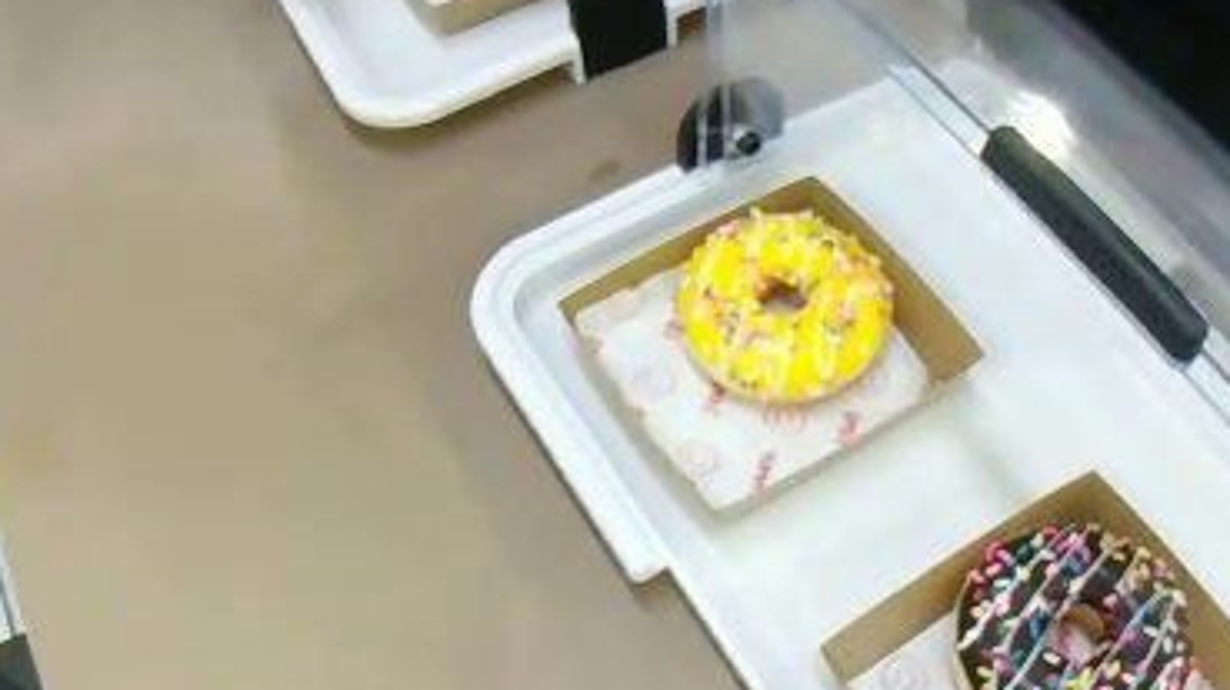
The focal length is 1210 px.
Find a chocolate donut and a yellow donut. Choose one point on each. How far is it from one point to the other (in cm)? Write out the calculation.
Chocolate donut: pixel (1075, 618), depth ~ 44.8 cm
Yellow donut: pixel (785, 301), depth ~ 52.7 cm
Difference across the image ~ 17.1 cm
Depth difference = 52.7 - 44.8 = 7.9 cm
Distance = sqrt(difference across the image**2 + depth difference**2) = sqrt(17.1**2 + 7.9**2) = 18.8 cm
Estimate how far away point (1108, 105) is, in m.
0.389
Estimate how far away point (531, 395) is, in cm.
50.8
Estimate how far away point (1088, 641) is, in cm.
44.4
